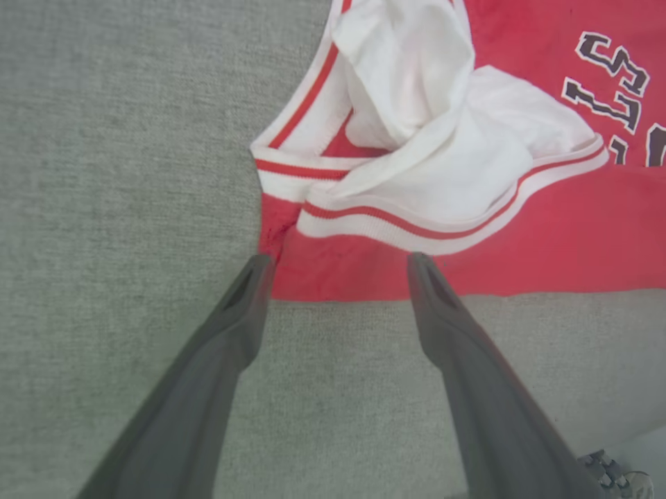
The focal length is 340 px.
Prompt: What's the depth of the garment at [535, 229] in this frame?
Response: approximately 16.2 cm

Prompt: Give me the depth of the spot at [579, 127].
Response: approximately 14.0 cm

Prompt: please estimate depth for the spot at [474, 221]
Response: approximately 12.4 cm

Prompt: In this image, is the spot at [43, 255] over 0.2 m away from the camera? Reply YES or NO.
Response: NO

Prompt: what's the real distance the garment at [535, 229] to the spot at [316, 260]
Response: approximately 11.2 cm

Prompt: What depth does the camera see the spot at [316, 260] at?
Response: approximately 12.9 cm

